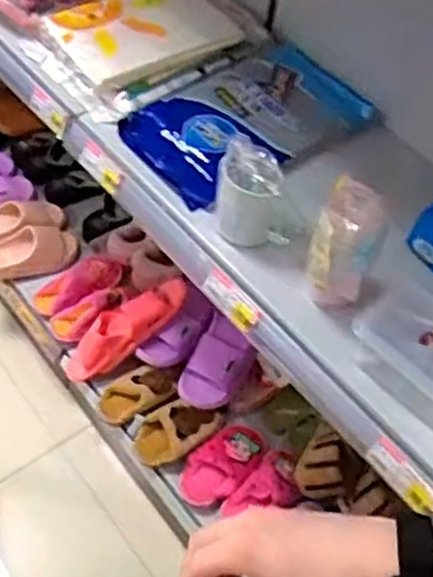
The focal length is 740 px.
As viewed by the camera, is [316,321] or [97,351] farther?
[97,351]

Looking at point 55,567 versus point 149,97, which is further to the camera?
point 55,567

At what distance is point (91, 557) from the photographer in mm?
1420

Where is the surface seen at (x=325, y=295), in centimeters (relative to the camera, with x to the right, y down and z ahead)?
(12.2, 0.8, 84.7)

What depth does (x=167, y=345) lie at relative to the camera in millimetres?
1398

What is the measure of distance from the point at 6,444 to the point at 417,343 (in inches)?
37.58

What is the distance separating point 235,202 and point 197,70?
0.837ft

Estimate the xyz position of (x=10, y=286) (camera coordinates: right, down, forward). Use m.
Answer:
(-0.424, -0.005, 1.500)

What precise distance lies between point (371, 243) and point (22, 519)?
96.3 centimetres

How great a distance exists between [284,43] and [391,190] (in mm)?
277

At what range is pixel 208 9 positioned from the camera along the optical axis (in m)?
1.10

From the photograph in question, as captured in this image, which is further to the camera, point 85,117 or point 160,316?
point 160,316

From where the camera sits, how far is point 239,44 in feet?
3.63

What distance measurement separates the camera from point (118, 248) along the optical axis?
4.895 feet

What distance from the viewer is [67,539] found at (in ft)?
4.67

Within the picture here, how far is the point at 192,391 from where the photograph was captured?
1.37 meters

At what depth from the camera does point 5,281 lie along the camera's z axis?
1.49 meters

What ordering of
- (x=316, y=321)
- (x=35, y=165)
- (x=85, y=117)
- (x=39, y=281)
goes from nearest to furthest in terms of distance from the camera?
(x=316, y=321) → (x=85, y=117) → (x=39, y=281) → (x=35, y=165)

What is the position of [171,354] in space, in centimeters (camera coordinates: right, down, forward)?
(-8.6, 12.5, 140.4)

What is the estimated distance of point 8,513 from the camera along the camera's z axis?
140.8 centimetres

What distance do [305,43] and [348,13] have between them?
0.430 feet

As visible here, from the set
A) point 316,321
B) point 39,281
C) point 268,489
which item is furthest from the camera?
point 39,281

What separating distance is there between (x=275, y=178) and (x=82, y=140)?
0.31 metres
